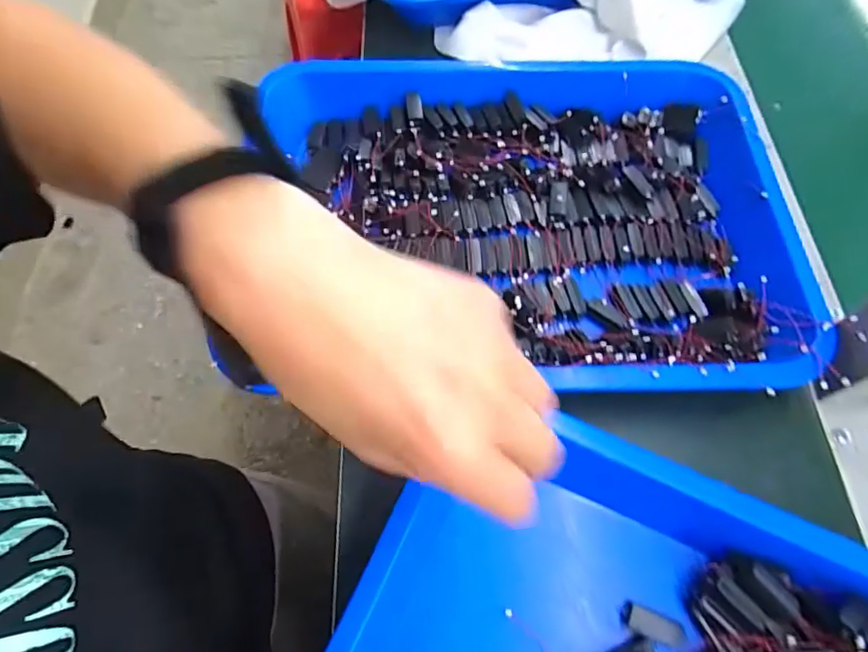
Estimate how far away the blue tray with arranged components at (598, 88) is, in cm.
36.6
